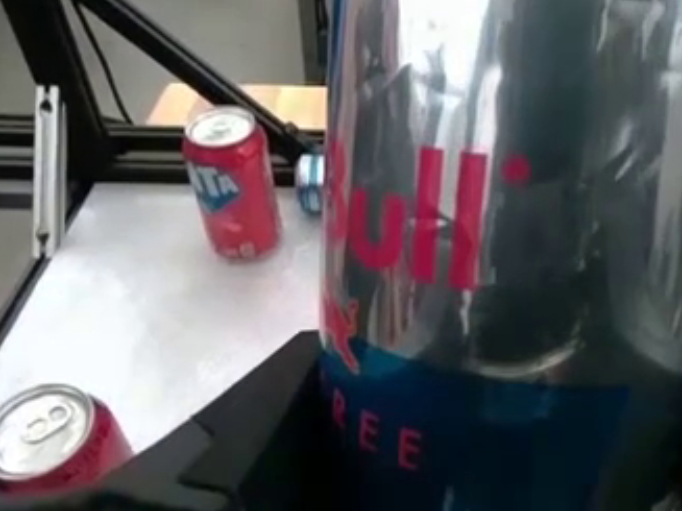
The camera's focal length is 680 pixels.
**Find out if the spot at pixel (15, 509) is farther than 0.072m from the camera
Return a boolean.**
false

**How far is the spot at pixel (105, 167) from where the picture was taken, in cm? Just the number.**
70.1

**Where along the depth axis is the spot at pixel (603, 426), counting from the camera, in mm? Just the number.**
74

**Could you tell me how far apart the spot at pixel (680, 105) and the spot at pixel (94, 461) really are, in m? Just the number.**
0.350

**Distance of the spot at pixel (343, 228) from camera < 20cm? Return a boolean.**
true

